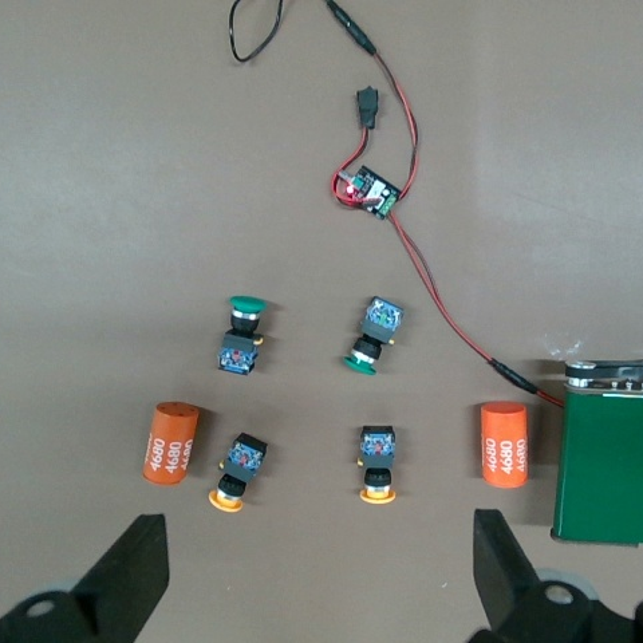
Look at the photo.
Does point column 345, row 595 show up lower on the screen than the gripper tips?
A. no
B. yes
B
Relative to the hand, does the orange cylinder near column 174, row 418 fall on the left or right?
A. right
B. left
B
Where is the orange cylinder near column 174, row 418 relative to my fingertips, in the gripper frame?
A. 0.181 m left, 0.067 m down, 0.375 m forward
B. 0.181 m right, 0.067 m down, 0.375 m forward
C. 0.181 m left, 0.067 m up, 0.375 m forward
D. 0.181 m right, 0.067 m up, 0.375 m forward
A
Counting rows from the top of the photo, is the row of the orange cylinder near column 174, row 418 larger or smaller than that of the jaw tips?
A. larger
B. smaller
B
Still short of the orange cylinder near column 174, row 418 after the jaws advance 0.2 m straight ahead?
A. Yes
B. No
A
